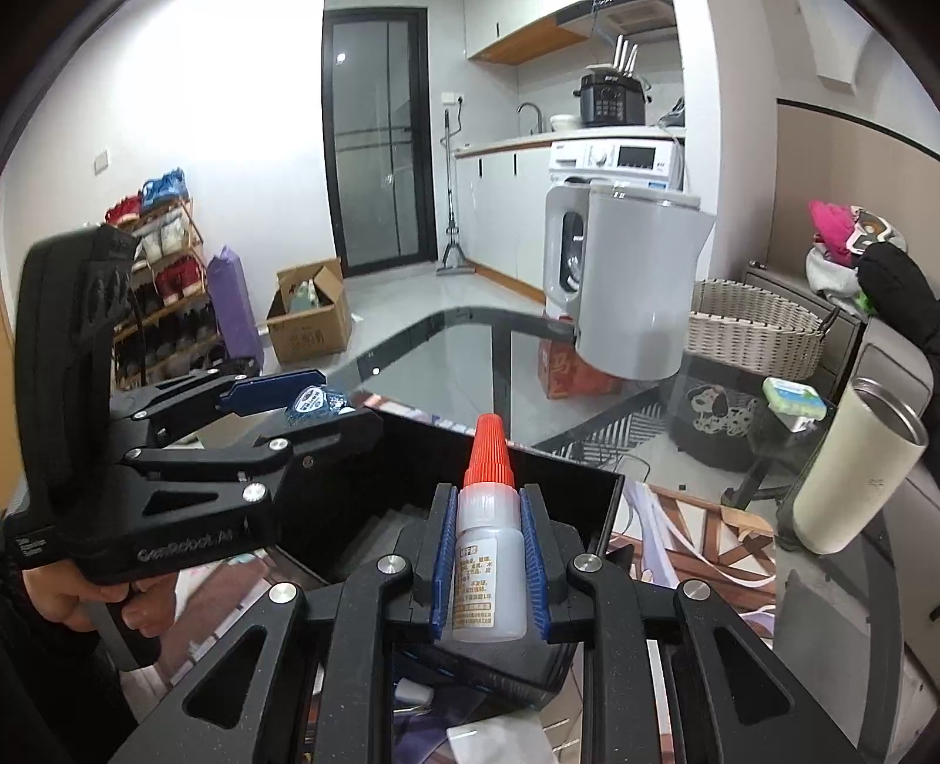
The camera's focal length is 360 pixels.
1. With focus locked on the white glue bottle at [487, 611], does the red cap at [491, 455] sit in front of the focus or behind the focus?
behind the focus
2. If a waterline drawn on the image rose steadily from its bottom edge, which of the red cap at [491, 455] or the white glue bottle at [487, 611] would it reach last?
the red cap
